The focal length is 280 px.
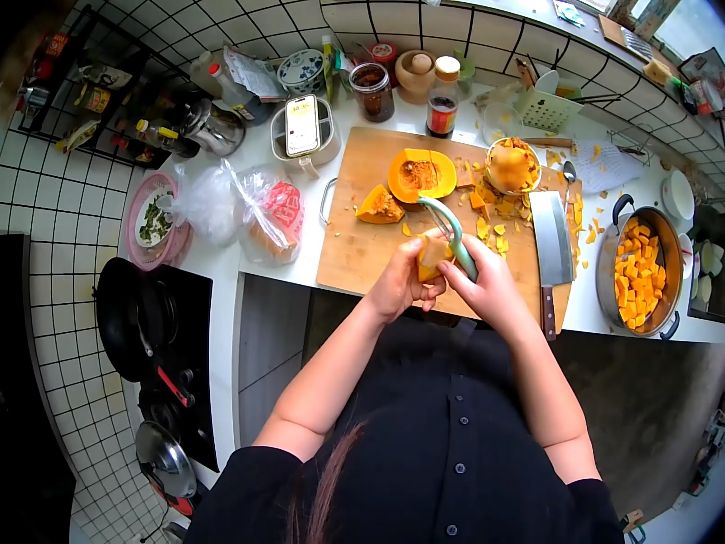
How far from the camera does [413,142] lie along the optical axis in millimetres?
543

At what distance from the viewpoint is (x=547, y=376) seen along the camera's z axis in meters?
0.259

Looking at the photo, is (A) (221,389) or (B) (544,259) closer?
(B) (544,259)

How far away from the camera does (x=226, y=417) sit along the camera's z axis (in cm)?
67.1

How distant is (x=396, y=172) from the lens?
20.07 inches

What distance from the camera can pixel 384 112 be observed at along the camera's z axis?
21.58 inches

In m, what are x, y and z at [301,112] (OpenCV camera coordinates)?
(-0.135, -0.343, 0.523)

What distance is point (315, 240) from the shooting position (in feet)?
2.005

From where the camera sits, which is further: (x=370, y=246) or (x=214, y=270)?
(x=214, y=270)

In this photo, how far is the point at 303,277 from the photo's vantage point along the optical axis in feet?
2.025

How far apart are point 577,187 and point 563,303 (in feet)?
0.890

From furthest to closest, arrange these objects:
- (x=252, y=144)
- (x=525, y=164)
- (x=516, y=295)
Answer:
1. (x=252, y=144)
2. (x=525, y=164)
3. (x=516, y=295)

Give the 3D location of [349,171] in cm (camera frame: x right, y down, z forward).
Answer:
(-2.9, -21.5, 57.1)

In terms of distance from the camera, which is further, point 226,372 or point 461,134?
point 226,372

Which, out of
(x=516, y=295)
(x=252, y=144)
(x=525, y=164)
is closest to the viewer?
(x=516, y=295)

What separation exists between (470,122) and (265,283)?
2.411 feet

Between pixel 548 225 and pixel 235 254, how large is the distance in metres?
0.738

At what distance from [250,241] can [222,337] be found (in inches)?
11.99

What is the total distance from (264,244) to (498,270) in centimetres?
44.7

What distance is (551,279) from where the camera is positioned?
492 millimetres

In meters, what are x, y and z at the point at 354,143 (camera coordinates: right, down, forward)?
(-0.019, -0.282, 0.567)

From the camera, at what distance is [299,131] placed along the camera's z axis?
0.527 m

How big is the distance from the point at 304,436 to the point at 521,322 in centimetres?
29.7
